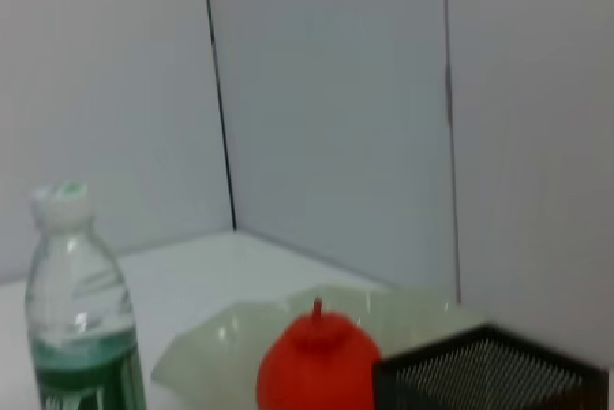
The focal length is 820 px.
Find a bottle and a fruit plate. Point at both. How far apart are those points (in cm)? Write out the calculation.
Bottle: at (79, 309), depth ≈ 45.7 cm
Fruit plate: at (210, 365), depth ≈ 56.1 cm
Difference across the image ≈ 7.9 cm
Depth difference = 56.1 - 45.7 = 10.4 cm
Total distance = sqrt(difference across the image^2 + depth difference^2) = sqrt(7.9^2 + 10.4^2) = 13.1 cm
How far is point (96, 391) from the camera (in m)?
0.464
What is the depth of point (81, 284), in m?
0.458
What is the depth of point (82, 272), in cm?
45.9
